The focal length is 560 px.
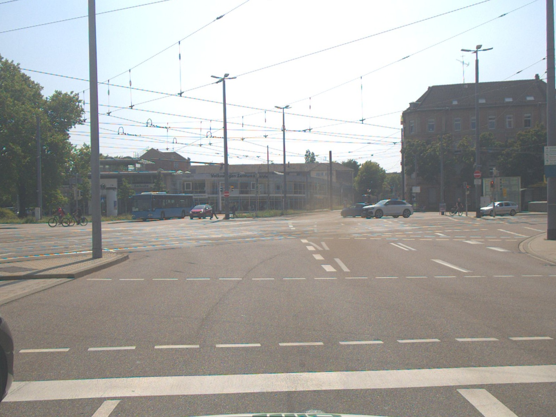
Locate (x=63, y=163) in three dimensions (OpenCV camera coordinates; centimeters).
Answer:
(-2829, -566, 7324)

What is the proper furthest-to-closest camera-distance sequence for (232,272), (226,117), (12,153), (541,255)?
(12,153)
(226,117)
(541,255)
(232,272)

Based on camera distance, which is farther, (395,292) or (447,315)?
(395,292)

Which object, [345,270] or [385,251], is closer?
[345,270]

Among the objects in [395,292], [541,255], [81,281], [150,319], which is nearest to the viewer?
[150,319]

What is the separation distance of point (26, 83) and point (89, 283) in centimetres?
7534

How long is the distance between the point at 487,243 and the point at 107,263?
15.3 meters

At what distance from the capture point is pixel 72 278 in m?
11.6

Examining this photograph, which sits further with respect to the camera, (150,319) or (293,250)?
(293,250)

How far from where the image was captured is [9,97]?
63.2m

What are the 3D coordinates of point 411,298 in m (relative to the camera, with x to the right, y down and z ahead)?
(2.27, 1.46, 9.61)

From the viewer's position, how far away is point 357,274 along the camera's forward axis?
13.0m

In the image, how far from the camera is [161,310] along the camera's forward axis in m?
8.29

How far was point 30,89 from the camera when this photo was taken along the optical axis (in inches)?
3102

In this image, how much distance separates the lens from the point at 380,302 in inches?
364

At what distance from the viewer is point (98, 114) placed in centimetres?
1510

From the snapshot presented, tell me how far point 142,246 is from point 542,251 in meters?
14.1

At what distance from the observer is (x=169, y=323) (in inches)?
292

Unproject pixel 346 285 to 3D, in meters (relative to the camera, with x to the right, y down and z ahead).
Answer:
(1.37, 1.47, 11.30)

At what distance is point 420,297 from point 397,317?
6.22ft

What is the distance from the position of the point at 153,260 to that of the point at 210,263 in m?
1.81

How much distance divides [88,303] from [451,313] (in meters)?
5.58

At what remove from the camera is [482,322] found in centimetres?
753
